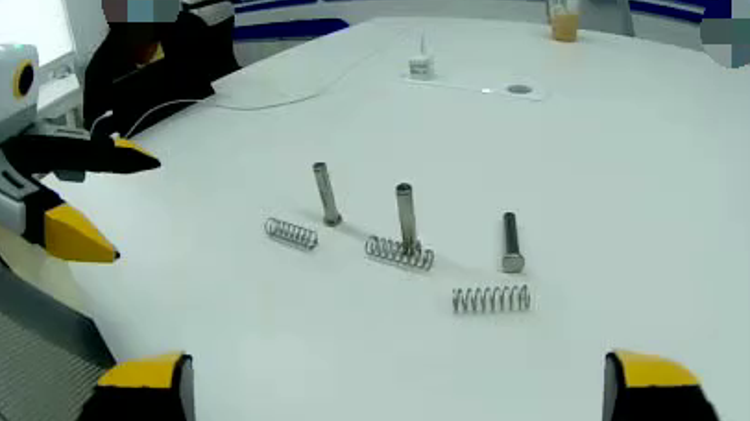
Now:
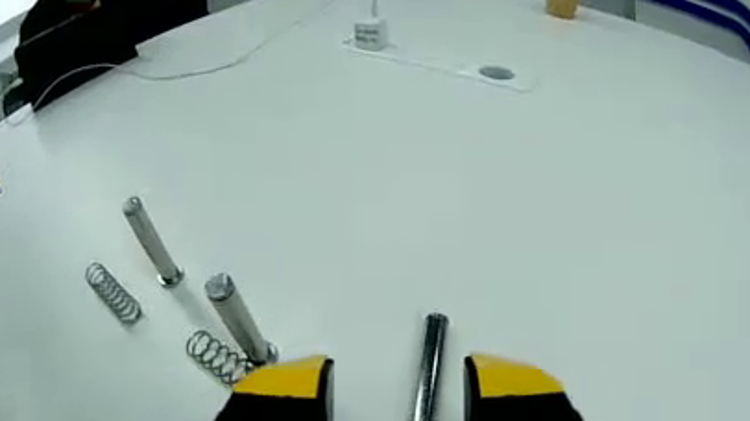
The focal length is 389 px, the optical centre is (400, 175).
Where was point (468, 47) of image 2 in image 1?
[497, 71]
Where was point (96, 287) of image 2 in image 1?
[273, 233]
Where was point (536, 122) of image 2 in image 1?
[551, 118]
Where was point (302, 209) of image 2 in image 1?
[411, 177]
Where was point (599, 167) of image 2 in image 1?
[596, 141]
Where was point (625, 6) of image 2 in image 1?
[623, 22]
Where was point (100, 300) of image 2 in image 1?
[278, 240]
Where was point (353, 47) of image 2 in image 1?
[409, 78]
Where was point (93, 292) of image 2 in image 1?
[271, 237]
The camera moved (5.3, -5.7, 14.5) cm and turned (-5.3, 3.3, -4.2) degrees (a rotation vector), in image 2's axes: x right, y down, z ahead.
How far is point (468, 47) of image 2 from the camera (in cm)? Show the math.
Match in image 1: (497, 71)
Lens distortion: too large to triangulate
Estimated depth ≈ 50.1 cm
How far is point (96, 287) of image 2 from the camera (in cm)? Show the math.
Match in image 1: (273, 233)
Lens distortion: too large to triangulate
Estimated depth ≈ 17.6 cm
